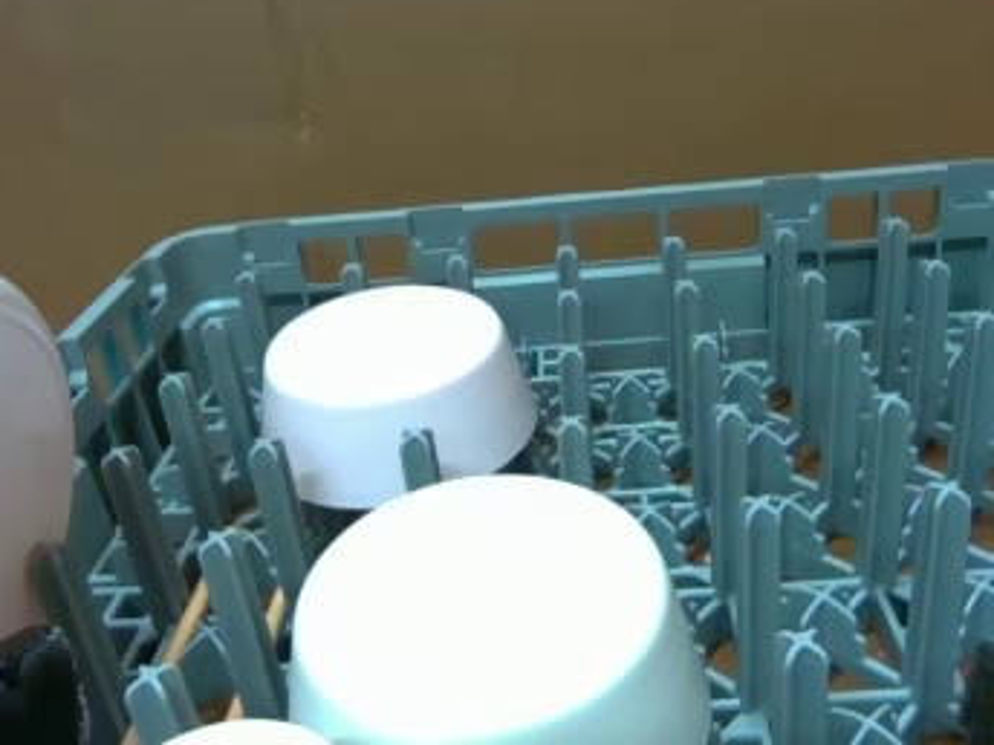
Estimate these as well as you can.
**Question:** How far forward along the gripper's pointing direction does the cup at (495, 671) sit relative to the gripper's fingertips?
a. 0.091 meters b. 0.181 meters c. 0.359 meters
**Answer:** a

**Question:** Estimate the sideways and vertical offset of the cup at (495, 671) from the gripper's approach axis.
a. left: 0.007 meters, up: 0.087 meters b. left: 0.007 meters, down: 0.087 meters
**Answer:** b

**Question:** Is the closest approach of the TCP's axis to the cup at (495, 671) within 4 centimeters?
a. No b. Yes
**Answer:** a

